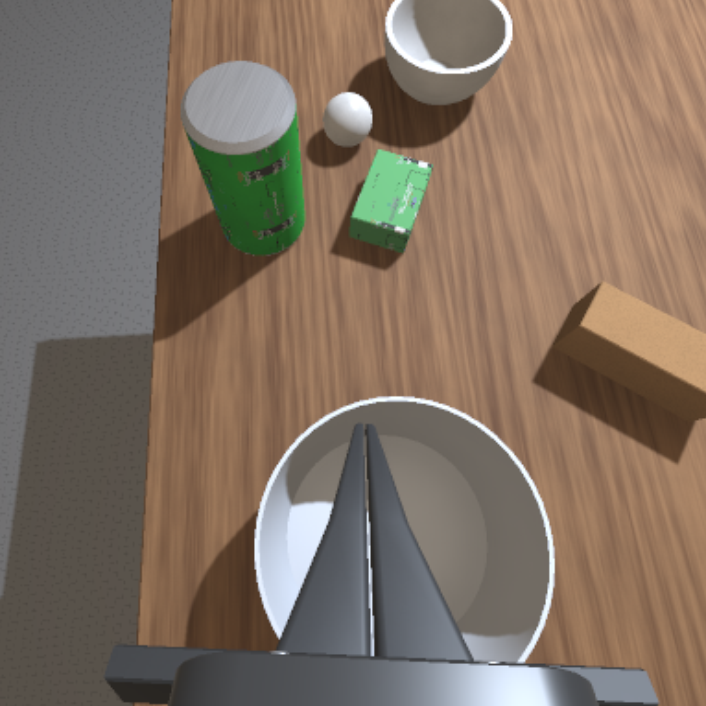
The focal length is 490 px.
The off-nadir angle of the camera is 18 deg.
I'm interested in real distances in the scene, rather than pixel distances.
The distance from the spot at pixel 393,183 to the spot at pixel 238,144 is 0.142 metres.
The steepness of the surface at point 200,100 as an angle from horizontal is 0 deg.
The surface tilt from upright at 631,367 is 0 deg.
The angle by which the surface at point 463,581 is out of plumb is 90 deg.
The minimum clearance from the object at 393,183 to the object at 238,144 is 0.036 metres.
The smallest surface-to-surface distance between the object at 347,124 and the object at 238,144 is 0.052 metres.
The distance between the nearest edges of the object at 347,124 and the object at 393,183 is 0.021 metres.
